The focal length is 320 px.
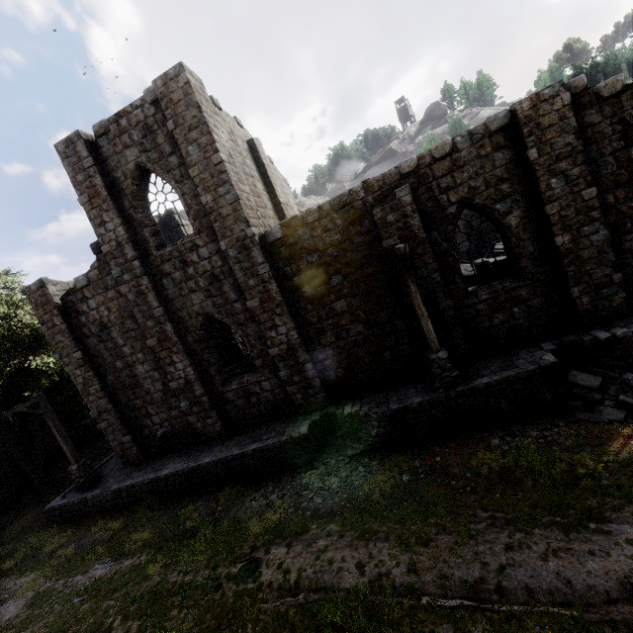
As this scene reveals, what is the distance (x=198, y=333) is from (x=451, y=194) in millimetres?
10462

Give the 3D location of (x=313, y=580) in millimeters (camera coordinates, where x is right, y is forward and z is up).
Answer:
(-76, 6918, -5761)

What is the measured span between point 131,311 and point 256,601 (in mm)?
10970

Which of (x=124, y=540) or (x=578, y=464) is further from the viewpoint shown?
(x=124, y=540)

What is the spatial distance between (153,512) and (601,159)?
18814 mm

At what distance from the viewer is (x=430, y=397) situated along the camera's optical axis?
9.67 m

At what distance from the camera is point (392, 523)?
7.51m

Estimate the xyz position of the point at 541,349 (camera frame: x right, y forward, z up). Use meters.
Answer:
(7.00, 9.85, -1.03)

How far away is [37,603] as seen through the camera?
9406 millimetres

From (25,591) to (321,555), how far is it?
33.6 ft

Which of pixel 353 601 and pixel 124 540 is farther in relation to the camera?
pixel 124 540

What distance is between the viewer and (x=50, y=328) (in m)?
13.8

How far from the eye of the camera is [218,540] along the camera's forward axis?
8.94m

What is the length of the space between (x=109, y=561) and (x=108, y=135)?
14.6 m

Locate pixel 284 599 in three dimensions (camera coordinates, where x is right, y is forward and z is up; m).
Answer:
(-0.68, 6.66, -5.96)

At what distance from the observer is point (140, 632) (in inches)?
286

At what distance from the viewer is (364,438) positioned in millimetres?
10664

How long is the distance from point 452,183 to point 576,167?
10.6 ft

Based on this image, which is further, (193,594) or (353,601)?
(193,594)

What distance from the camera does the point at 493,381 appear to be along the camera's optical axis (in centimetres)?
914

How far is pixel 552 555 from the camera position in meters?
5.64

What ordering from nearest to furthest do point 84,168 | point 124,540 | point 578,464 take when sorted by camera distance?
1. point 578,464
2. point 124,540
3. point 84,168

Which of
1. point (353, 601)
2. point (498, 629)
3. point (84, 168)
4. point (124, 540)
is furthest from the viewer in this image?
point (84, 168)
